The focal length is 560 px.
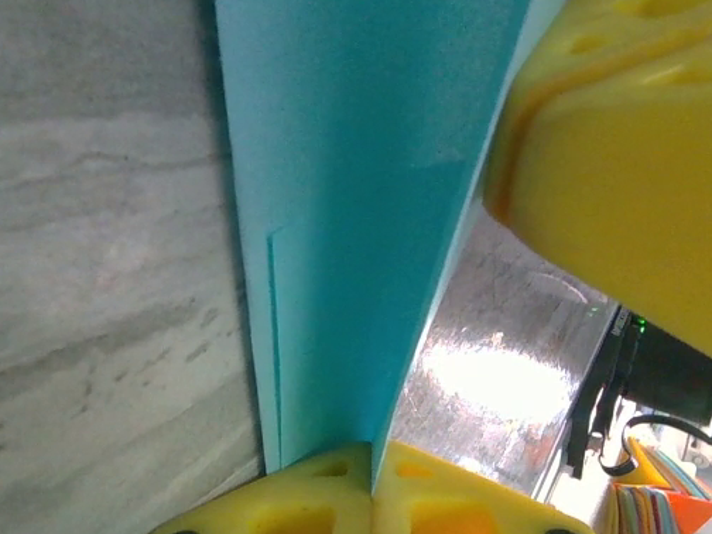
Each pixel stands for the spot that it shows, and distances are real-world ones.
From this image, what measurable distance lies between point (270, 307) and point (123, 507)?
1.06 inches

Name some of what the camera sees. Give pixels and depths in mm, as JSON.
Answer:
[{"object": "table", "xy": [486, 380], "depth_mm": 162}, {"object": "blue paper", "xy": [353, 136], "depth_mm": 58}]

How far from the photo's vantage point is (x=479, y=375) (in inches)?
6.14

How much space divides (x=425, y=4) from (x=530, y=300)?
14.6 centimetres

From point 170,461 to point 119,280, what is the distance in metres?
0.024

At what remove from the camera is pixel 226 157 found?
0.061 m

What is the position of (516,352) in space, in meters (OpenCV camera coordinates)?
(0.053, 0.028, 0.184)

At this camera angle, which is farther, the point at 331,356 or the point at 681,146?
the point at 331,356

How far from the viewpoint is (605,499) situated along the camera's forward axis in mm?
697

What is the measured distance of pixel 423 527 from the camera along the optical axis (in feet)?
0.236

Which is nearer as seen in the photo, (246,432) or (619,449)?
(246,432)

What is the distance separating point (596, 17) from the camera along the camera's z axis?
0.066 metres

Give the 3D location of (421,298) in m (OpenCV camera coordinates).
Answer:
(0.008, 0.004, 0.065)

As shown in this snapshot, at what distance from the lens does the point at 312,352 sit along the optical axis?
2.86 inches

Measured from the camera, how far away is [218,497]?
0.072m

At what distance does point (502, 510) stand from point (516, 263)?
10.2cm

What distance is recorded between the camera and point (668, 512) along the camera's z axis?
692mm

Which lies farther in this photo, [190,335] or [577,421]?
[577,421]
